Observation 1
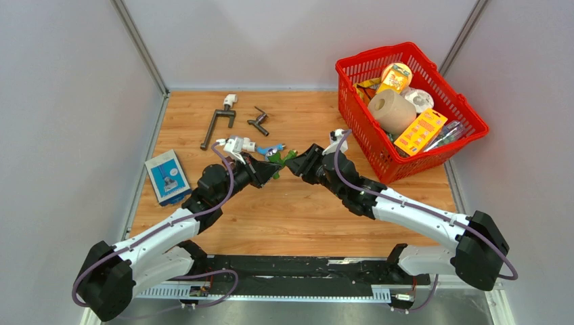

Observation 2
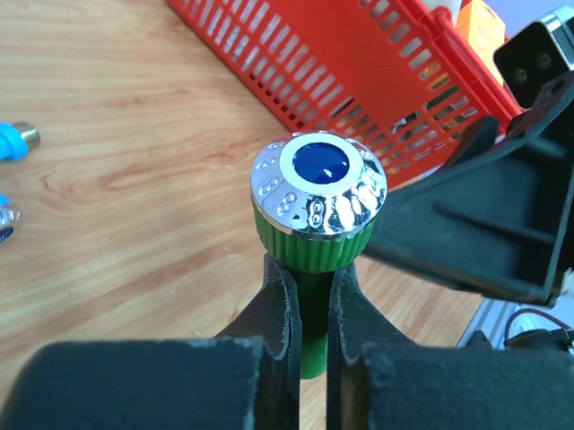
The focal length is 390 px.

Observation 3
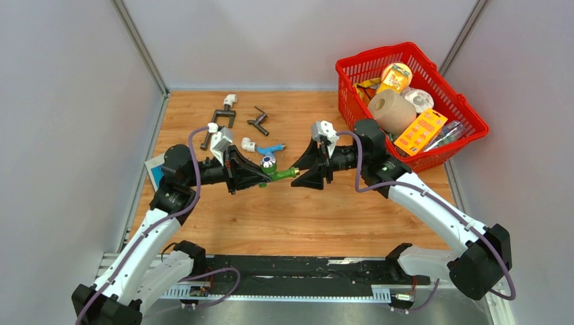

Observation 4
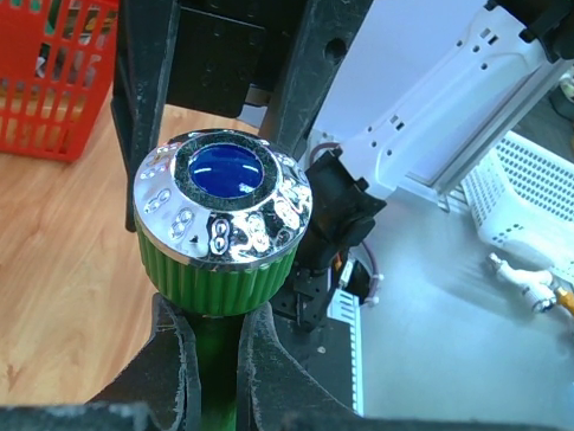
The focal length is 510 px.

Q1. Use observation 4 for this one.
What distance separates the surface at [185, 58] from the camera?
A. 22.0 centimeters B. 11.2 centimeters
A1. A

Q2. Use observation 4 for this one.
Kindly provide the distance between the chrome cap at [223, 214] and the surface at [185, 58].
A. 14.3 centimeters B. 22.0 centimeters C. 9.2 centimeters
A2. A

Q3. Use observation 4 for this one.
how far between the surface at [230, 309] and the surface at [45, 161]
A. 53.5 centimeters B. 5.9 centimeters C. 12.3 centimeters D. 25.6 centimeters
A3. A

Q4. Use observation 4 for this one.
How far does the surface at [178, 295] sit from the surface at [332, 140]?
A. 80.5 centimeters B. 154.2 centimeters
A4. A

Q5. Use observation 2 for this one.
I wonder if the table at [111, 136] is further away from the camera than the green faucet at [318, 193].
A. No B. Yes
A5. B

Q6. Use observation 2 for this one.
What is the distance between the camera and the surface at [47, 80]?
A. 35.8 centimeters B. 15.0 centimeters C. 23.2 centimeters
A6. A

